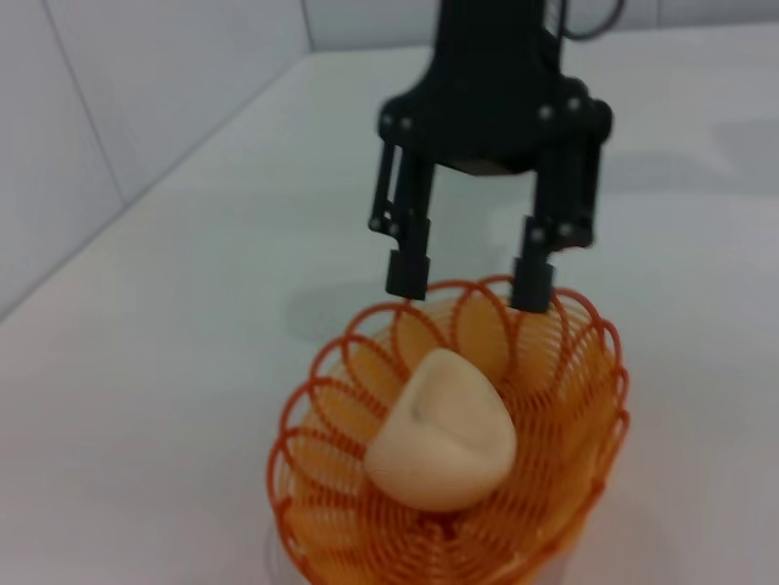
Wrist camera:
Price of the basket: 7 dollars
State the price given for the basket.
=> The basket's price is 7 dollars.
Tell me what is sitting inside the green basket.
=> The basket is orange, not green; it holds a pale, bun-like item.
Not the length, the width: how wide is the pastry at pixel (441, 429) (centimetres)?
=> 5.0 centimetres
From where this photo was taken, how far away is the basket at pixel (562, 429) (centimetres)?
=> 31.7 centimetres
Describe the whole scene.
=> A black robotic gripper with two open fingers hovers above an orange woven basket with a looped reddish rim. A smooth, pale beige item that looks like a bun or dumpling rests in the basket. The basket sits on a plain whitish surface with pale panels behind it.
